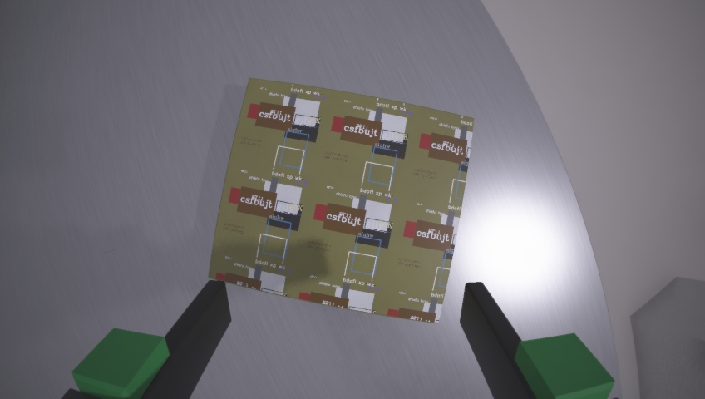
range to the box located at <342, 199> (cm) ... 20.6
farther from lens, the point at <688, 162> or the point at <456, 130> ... point at <688, 162>
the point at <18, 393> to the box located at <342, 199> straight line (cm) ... 43.6
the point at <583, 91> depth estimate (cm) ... 114.7
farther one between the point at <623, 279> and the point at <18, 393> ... point at <623, 279>
